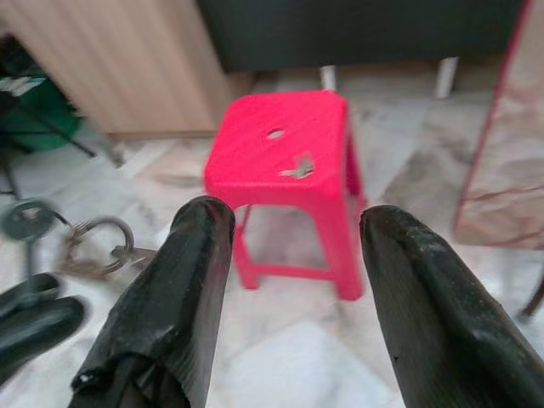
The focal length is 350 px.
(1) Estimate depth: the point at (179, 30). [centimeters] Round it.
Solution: The camera is 104cm from the point at (179, 30).
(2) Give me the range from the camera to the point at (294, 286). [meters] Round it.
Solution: The depth is 0.98m.
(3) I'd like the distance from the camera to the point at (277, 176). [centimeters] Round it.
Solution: Looks like 63cm.
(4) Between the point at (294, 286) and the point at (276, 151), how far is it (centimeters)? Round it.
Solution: Straight line: 47cm.
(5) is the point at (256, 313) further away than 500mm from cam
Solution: Yes
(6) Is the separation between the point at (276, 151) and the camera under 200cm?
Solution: Yes
